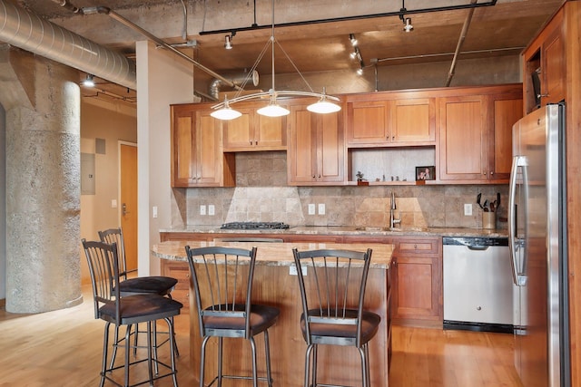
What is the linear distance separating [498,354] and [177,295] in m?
3.18

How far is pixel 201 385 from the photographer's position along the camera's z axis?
253 cm

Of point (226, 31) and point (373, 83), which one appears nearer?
point (226, 31)

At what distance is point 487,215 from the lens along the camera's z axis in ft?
15.2

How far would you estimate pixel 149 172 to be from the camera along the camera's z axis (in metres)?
4.78

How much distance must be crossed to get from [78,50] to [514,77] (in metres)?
5.13

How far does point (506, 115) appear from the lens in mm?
4438

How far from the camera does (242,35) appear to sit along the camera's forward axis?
459cm

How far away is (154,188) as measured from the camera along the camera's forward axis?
4.89 meters

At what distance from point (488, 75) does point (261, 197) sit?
132 inches

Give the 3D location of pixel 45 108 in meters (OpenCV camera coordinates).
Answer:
(-2.73, -0.95, 4.96)

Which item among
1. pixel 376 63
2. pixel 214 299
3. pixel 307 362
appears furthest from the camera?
pixel 376 63

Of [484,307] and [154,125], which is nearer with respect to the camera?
[484,307]

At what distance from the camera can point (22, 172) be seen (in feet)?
16.2

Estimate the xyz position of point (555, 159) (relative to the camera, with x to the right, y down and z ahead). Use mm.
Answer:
(1418, -180, 2383)

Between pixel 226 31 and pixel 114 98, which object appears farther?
pixel 114 98

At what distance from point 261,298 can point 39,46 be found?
306cm

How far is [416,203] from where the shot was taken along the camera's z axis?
503cm

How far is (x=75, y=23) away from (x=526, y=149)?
15.3 feet

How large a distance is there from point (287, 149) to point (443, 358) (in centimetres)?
266

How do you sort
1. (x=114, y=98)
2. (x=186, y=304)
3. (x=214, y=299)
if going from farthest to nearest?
(x=114, y=98) > (x=186, y=304) > (x=214, y=299)

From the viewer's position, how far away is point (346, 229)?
476 cm

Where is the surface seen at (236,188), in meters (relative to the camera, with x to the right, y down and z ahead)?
(-0.68, -0.06, 5.60)
